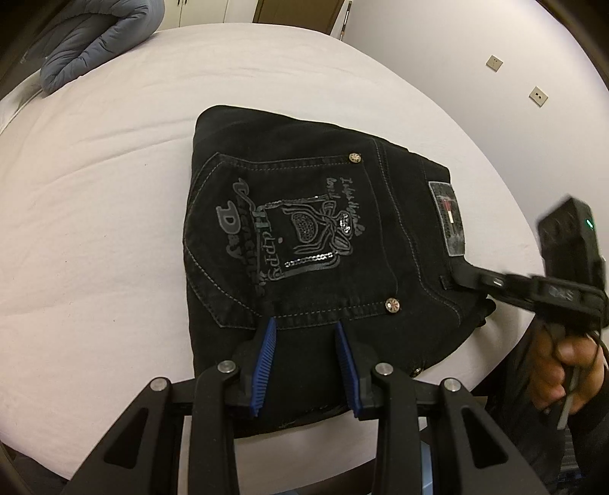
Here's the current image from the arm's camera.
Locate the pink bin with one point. not visible
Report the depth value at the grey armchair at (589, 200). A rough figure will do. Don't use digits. no grey armchair visible
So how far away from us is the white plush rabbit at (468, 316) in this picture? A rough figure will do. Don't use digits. not in view
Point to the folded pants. (305, 243)
